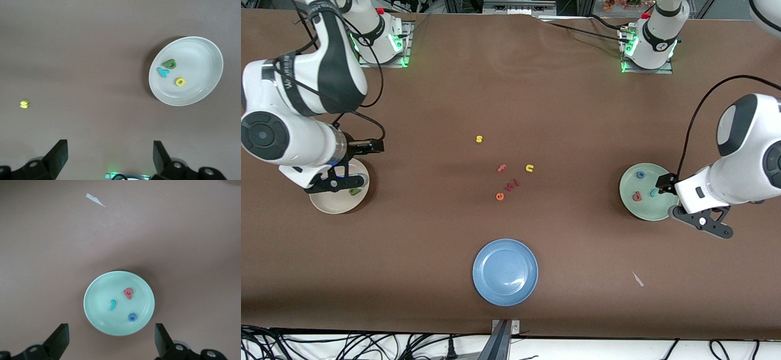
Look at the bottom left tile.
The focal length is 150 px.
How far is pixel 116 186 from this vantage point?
1.176ft

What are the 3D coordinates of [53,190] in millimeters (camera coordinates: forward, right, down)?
(357, -168, -202)

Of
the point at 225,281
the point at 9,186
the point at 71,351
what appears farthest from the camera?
the point at 71,351

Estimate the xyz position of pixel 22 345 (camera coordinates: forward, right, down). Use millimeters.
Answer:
(457, -312, 236)

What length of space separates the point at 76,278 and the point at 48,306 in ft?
0.406

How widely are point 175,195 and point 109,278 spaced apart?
273 millimetres

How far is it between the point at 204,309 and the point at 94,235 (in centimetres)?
39.2

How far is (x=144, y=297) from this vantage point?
0.420 meters

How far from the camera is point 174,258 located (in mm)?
405

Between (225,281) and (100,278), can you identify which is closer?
(100,278)

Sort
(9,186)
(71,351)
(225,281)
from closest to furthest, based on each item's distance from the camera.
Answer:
(9,186), (225,281), (71,351)

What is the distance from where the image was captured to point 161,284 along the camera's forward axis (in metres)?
0.421

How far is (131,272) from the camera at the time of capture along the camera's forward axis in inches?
16.17

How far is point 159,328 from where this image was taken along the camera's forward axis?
13.7 cm

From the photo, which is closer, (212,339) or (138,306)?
(138,306)

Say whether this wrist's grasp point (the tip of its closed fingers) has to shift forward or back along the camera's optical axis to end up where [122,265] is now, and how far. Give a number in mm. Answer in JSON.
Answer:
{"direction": "forward", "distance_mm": 242}

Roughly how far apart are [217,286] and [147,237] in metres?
0.256

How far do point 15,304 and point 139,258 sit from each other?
38.6cm

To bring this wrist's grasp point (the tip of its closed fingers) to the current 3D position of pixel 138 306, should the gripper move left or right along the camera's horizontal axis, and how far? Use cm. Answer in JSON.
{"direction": "right", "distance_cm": 5.9}

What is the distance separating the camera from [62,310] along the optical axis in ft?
1.421

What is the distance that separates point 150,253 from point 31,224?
1.054 feet

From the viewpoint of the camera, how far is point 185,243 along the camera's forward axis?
396 millimetres

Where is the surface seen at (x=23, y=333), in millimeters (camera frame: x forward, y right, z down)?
(447, -304, 192)

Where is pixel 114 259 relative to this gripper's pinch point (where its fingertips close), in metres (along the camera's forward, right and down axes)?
(0.237, -0.008, -0.096)

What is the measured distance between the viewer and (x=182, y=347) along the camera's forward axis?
0.102 metres

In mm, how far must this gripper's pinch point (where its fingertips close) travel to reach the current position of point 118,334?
290
